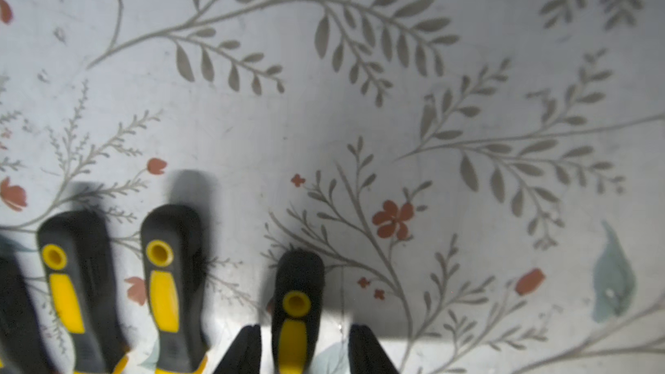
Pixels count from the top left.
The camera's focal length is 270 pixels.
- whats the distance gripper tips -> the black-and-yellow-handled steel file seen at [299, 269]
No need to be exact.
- 3 cm.
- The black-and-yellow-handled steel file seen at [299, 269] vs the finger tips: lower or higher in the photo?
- Higher.
